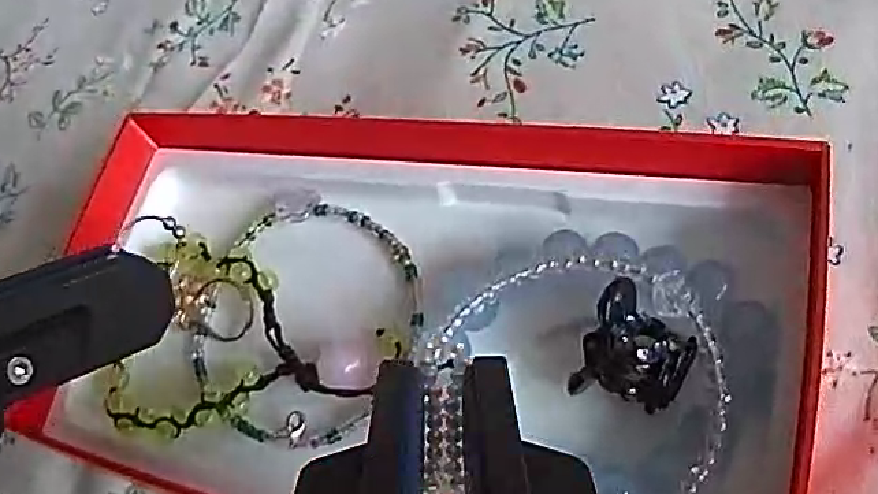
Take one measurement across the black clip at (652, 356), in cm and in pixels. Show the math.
True size ≈ 2.1 cm
Endpoints: (591, 331), (690, 372)
Size in the image = √((690 − 591)² + (372 − 331)²) = 107 px
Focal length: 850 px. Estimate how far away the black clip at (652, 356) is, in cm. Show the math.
Distance from the camera = focal length × true size / size in the image = 850 × 2.1 / 107 = 16.7 cm
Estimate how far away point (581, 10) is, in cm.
26.4
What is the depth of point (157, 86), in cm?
29.6
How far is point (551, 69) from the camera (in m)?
0.258
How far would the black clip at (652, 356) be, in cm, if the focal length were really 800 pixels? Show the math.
Distance from the camera = focal length × true size / size in the image = 800 × 2.1 / 107 = 15.7 cm
